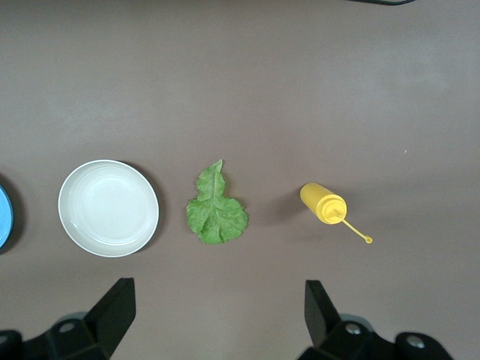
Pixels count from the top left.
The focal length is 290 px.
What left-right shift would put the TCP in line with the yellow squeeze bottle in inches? 5.5 inches to the right.
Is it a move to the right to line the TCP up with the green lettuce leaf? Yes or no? No.
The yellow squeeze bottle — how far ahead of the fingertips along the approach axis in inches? 10.9 inches.
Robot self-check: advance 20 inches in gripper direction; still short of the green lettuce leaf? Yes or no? No.
